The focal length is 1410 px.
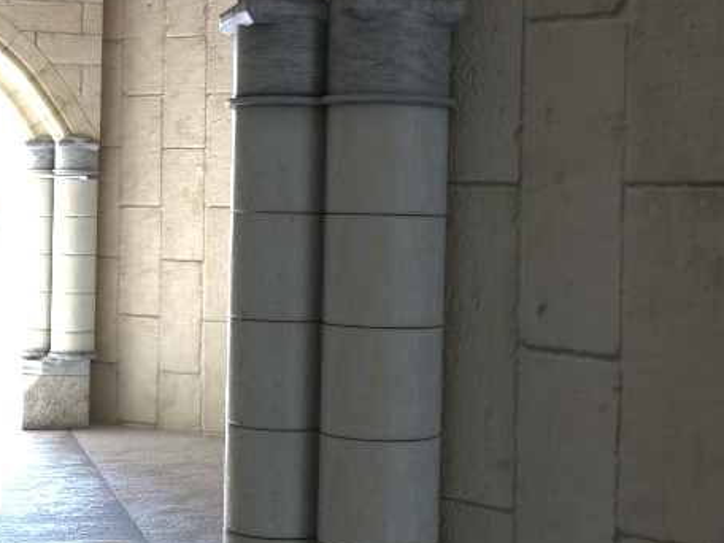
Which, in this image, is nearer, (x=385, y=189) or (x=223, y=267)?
(x=385, y=189)

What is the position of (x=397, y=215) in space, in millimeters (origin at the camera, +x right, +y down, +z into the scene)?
(77, -122, 3058)

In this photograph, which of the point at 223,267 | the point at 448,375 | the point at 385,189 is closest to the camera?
the point at 385,189

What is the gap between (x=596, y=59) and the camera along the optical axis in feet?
9.16

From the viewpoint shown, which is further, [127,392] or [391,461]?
[127,392]

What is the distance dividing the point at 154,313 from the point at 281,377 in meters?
5.67

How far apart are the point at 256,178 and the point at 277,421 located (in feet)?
1.71

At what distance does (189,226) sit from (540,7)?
572 cm

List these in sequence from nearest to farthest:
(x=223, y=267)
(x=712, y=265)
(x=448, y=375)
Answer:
(x=712, y=265), (x=448, y=375), (x=223, y=267)

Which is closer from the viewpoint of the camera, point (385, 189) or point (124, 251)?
point (385, 189)

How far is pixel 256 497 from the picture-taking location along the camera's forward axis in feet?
9.88

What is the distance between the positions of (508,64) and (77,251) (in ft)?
19.1

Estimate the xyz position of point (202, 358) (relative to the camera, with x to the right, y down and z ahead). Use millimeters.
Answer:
(-957, 518, 8399)

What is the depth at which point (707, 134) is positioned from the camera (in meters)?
2.63

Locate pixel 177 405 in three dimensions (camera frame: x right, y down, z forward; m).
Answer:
(-1.12, 0.81, 8.49)

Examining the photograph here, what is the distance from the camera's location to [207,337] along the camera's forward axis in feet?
27.5

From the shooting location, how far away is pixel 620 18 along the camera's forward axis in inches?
108

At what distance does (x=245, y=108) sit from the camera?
3.02 meters

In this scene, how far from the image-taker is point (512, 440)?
2.94m

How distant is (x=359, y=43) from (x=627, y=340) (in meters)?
0.81

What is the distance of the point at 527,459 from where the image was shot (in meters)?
2.91

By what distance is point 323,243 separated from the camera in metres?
3.01

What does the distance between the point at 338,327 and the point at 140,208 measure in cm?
584
